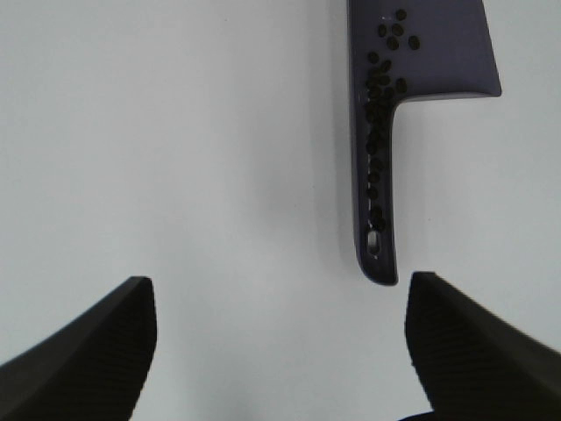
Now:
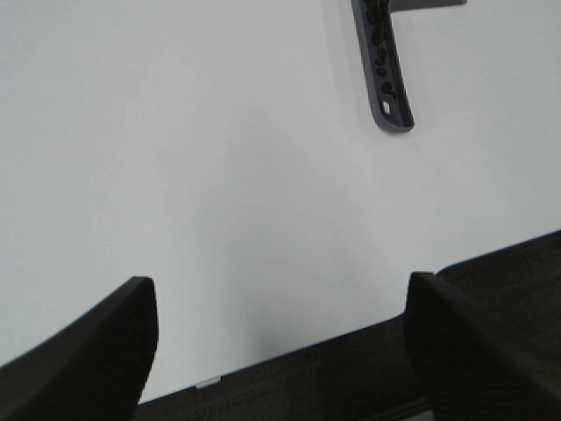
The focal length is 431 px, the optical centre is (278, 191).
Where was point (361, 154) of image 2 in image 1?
[337, 289]
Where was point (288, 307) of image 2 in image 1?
out of view
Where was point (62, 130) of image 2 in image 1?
[10, 238]
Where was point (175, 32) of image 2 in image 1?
[127, 114]
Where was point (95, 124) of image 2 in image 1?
[46, 234]
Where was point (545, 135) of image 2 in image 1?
[544, 281]
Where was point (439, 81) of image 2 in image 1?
[440, 202]
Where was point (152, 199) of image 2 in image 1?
hidden
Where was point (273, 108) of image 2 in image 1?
[243, 225]
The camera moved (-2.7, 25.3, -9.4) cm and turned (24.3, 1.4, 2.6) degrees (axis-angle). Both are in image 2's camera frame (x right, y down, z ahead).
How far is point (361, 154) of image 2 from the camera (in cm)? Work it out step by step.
In image 1: (337, 289)
Lens distortion: small
With the camera's turn undone = (337, 289) rotated by (-24.3, -1.4, -2.6) degrees = (348, 513)
Parallax in y = 513 − 154 = 359 px
Pixels from centre = 513 − 191 = 322 px
Depth = (focal length × move down − pixels from centre × move ahead) / parallax = (431 × 25.3 − 322 × (-9.4)) / 359 = (10904.3 − (-3026.8)) / 359 = 13931.1 / 359 = 38.8 cm
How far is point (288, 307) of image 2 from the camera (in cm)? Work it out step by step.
In image 1: out of view, so can't triangulate
Depth ≈ 34.4 cm
